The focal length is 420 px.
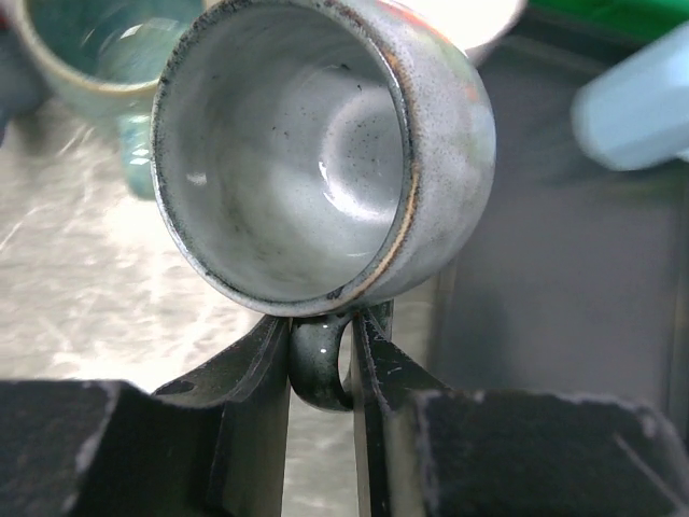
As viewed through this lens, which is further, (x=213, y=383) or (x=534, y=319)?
(x=534, y=319)

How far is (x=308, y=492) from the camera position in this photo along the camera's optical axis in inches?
2.80

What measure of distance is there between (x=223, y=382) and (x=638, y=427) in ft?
0.212

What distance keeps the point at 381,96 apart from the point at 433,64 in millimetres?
42

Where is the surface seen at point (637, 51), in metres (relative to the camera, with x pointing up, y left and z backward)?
(0.170, -0.239, -0.338)

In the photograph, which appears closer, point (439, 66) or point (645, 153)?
point (439, 66)

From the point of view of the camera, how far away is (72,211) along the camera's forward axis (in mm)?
271

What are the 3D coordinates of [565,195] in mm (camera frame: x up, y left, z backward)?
(53, -178, -335)

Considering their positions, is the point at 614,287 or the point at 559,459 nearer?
the point at 559,459

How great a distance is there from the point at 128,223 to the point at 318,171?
0.610 feet

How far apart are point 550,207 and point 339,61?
0.874 ft

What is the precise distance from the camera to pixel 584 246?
0.334m

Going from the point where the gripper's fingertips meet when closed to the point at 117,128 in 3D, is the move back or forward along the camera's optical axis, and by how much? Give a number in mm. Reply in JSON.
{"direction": "forward", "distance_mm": 76}

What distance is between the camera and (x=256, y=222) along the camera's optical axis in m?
0.136

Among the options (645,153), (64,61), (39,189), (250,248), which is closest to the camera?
(250,248)

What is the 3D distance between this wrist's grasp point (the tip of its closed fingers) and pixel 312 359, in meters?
0.056

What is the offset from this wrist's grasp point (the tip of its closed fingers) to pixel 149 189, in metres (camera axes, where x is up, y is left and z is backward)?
(0.056, 0.097, -0.072)

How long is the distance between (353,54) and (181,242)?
0.236 feet

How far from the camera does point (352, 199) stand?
147 millimetres

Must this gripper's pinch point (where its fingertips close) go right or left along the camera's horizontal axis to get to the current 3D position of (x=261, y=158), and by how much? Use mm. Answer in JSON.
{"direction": "left", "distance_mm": 21}

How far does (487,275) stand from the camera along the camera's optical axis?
0.317 m

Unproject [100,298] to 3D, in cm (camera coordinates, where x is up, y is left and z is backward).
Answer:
(-2.4, 15.6, -27.0)

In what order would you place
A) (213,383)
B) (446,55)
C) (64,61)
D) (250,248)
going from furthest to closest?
(64,61)
(250,248)
(446,55)
(213,383)

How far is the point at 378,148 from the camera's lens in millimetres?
140

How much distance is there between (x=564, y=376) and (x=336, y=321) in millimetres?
277

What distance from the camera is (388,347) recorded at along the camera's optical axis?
10.2 cm

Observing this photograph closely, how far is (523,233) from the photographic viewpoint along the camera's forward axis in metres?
0.326
